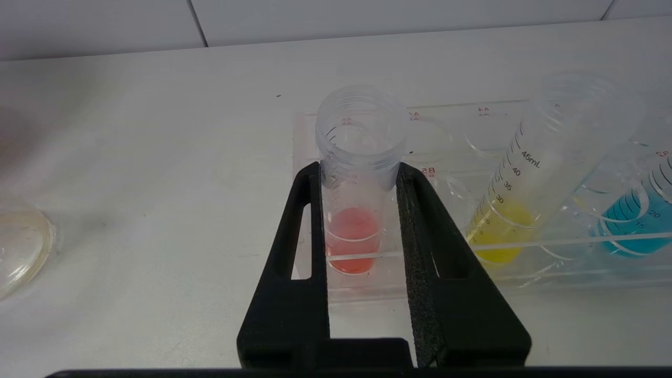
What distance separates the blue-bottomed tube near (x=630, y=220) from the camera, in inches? Roughly 6.6 in
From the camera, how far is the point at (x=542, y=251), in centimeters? Roughly 20.9 cm
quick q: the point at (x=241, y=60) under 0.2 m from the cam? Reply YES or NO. NO
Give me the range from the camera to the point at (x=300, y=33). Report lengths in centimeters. Roughly 33.6 cm
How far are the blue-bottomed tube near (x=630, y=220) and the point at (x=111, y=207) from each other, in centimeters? Roughly 31.6 cm
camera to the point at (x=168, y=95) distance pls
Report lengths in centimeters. Roughly 30.3 cm
